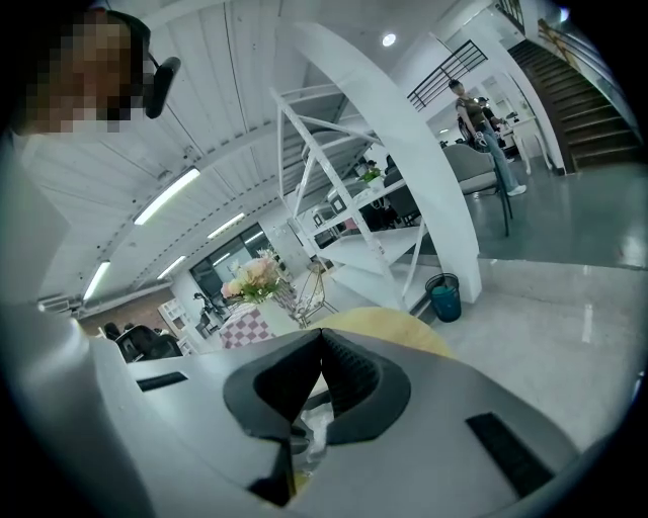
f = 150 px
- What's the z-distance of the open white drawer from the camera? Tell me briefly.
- I don't see any open white drawer in this image.
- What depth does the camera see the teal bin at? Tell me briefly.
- The depth of the teal bin is 0.86 m.
